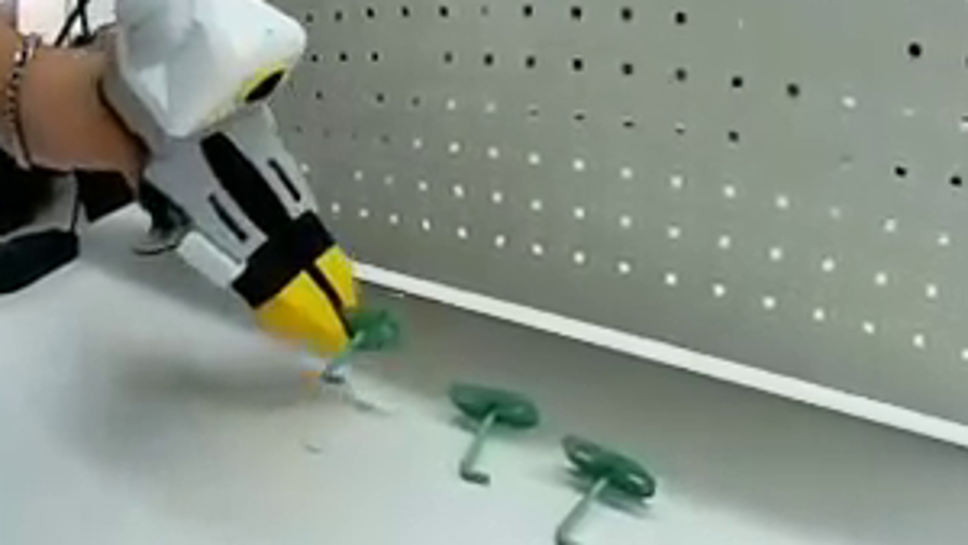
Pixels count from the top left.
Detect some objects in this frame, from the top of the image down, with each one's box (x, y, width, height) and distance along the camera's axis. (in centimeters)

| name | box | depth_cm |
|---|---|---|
| green metal hook | [319, 310, 81, 74] | 33.1 |
| green metal hook | [449, 384, 90, 100] | 32.0 |

